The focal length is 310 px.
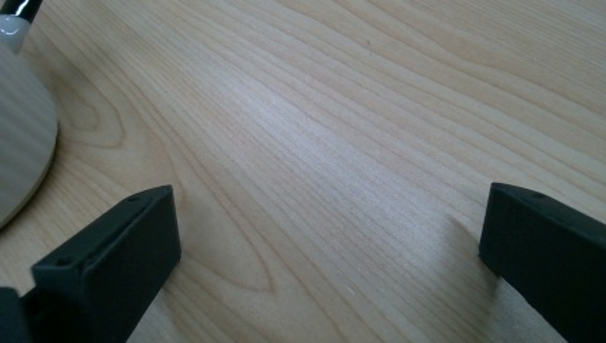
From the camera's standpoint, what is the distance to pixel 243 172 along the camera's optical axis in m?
0.129

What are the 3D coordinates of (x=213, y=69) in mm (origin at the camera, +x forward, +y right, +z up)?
(153, -44, 50)

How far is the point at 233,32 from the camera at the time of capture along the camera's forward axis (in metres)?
0.164

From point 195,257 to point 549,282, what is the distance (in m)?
0.105

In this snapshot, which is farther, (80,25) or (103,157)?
(80,25)

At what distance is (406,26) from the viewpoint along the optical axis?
158 mm

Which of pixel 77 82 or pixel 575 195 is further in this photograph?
pixel 77 82

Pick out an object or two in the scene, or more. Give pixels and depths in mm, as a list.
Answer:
- rounded pale mug wall [22,143]: 123 mm

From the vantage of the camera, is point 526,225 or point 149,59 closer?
point 526,225

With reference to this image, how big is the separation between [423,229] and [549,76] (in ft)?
0.320

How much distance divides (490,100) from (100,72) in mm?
189

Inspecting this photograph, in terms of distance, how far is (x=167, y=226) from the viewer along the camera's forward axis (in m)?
0.084

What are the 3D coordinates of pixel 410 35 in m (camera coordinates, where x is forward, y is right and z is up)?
(0.155, 0.054, 0.068)

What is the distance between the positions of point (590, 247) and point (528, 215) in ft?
0.048

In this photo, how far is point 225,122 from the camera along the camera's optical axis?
0.140 metres

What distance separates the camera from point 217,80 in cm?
15.0

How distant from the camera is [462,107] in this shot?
0.450ft

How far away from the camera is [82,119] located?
145mm
